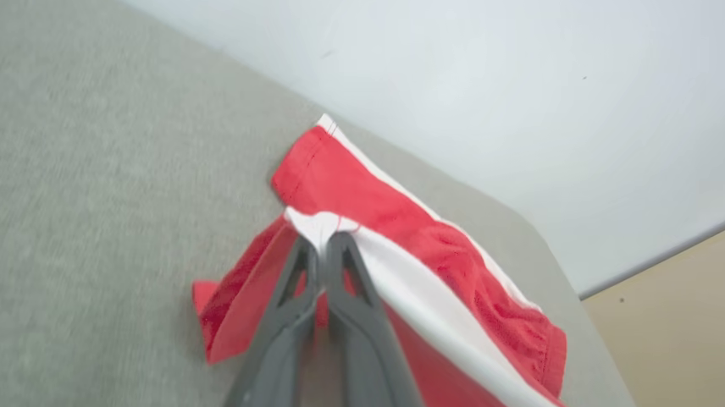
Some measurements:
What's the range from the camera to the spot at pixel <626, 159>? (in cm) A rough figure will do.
92

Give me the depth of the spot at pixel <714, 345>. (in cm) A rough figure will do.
103

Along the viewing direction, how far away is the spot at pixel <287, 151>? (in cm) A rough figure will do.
34

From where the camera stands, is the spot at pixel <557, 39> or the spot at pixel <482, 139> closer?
spot at pixel <557, 39>

